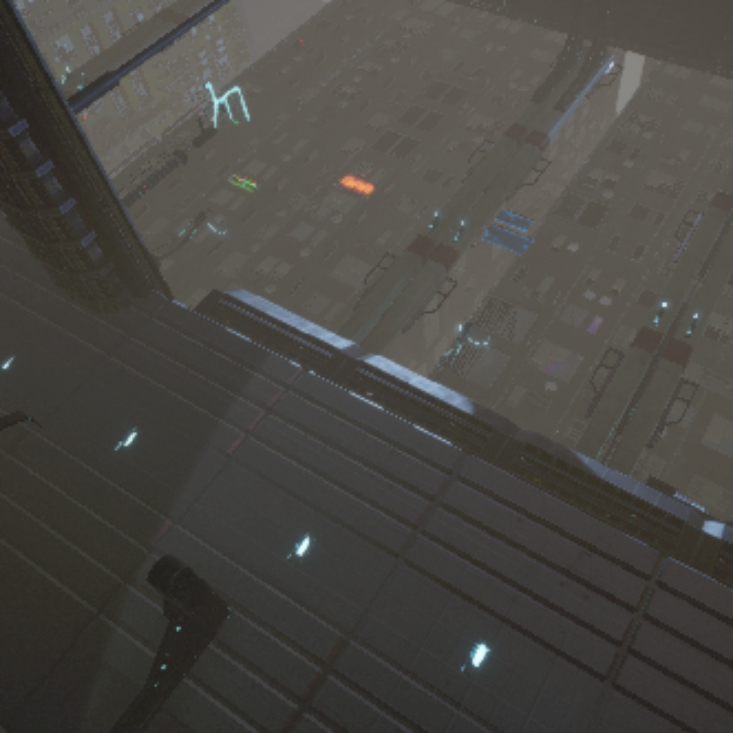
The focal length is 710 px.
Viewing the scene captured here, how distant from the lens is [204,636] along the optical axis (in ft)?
58.9

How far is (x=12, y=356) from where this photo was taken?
2475 cm

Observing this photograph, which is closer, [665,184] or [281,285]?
[281,285]

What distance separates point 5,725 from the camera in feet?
60.5

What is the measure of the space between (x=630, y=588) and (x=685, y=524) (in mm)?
2739

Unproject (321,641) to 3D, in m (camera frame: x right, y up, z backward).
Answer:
(-1.03, -6.85, -17.97)

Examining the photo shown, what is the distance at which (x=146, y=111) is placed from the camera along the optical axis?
82.2 metres

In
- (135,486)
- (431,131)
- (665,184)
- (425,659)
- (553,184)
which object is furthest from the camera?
(553,184)

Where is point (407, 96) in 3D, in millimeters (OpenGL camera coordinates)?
(3075, 18980, -49181)

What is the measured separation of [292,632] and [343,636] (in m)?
1.29

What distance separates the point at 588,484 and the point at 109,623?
43.8 ft

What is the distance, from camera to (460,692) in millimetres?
16983

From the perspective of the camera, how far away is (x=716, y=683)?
1598 centimetres

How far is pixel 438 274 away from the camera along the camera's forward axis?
1190 inches

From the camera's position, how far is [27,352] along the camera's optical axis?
2501 centimetres

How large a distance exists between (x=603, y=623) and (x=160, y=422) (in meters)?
14.2

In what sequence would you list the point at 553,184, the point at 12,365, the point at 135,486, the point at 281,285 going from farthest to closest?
the point at 553,184
the point at 281,285
the point at 12,365
the point at 135,486

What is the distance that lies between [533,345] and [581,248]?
6236mm

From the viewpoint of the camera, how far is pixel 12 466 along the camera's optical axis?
874 inches

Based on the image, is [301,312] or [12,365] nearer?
[12,365]

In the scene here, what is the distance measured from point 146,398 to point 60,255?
5.14 meters

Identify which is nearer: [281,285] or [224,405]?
[224,405]

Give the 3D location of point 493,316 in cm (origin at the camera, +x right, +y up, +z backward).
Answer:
(659, 255, -3536)
